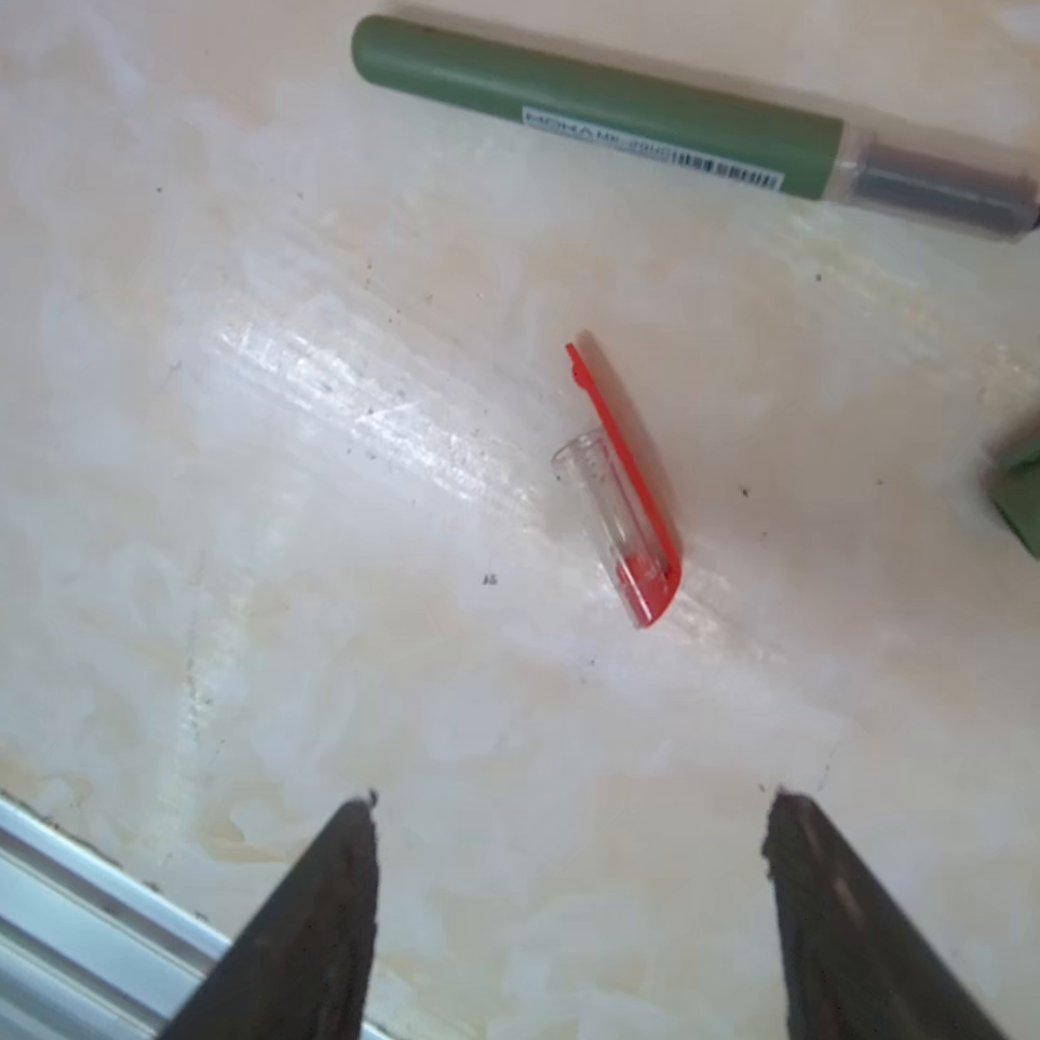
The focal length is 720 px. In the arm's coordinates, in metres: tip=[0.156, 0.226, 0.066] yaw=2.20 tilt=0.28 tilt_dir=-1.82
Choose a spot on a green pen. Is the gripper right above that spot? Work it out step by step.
Green pen: at (788, 150)
Spot straight below the gripper: (613, 617)
Error right in the image ≈ 0.027 m
Error up in the image ≈ 0.082 m
Image right, in the arm's axes = (cos(yaw), sin(yaw)) = (cos(2.20), sin(2.20)) = (-0.589, 0.808)
Image up, in the arm's axes = (-sin(yaw), cos(yaw)) = (-0.808, -0.589)
Move = error right × image right + error up × image up = 0.027 × (-0.589, 0.808) + 0.082 × (-0.808, -0.589) = (-0.082, -0.026) m
Goal = tip + move = (0.156, 0.226) + (-0.082, -0.026) = (0.074, 0.200) m
Distance to move = √((-0.082)² + (-0.026)²) = 0.086 m
Lined up (within 0.02 m)? 0.086 ≥ 0.02, so no
